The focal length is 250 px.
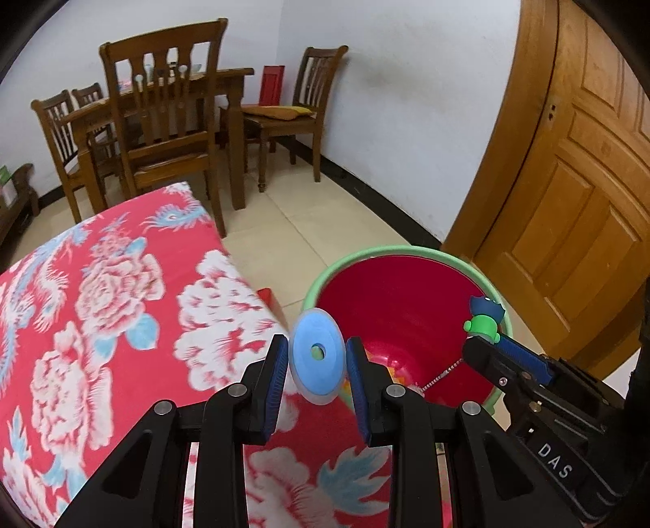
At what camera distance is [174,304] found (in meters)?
0.195

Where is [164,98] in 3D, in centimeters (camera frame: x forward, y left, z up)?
(54.2, 50.5, 58.7)

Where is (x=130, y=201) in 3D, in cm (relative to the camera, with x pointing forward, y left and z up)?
(30.6, 30.5, 12.3)

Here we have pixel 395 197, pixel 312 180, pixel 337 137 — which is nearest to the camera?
pixel 395 197

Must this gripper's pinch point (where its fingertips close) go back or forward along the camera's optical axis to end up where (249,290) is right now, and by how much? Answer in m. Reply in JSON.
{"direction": "forward", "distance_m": 0.087}

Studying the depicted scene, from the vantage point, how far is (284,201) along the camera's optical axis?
137.0cm

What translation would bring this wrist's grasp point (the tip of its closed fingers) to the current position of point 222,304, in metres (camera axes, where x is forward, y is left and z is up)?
(0.072, 0.083, 0.012)

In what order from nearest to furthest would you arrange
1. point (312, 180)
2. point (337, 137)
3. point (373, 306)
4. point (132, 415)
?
point (132, 415) → point (373, 306) → point (337, 137) → point (312, 180)

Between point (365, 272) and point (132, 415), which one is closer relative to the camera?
point (132, 415)

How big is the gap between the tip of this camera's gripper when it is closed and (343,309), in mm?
221

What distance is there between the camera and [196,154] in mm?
789

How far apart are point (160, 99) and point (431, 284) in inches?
36.45

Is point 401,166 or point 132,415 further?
point 401,166

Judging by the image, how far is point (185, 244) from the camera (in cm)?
24.9

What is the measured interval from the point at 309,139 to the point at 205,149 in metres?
1.076

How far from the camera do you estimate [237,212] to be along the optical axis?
1253 millimetres

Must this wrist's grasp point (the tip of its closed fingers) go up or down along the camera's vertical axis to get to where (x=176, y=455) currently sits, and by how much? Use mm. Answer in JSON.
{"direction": "down", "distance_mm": 19}

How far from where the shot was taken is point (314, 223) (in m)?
1.260

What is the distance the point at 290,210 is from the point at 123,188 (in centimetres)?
94.2

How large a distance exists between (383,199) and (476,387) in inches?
47.45

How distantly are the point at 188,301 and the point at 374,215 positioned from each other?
4.281 feet

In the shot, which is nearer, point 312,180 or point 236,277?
point 236,277

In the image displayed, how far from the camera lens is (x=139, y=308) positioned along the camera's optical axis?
0.185 m

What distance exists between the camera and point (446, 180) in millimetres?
930

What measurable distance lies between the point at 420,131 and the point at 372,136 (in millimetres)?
321

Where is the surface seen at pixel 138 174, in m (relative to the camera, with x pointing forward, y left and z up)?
(0.688, 0.666, 0.383)

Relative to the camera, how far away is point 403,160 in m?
1.086
